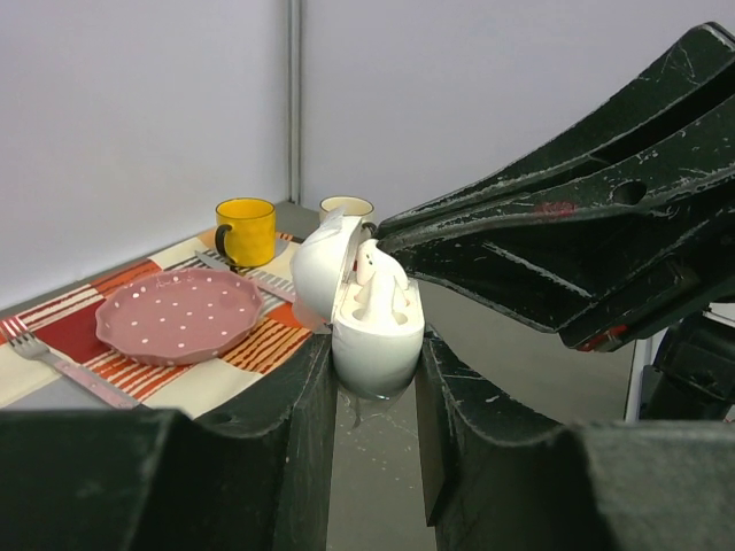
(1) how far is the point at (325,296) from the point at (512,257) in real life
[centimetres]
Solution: around 7.4 centimetres
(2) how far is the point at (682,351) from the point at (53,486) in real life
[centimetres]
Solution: around 48.0 centimetres
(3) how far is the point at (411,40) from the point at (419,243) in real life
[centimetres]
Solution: around 73.5 centimetres
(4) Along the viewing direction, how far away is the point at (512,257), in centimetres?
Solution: around 15.6 centimetres
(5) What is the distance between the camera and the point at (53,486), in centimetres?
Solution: around 3.1 centimetres
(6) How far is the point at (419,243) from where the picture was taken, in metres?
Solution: around 0.148 metres
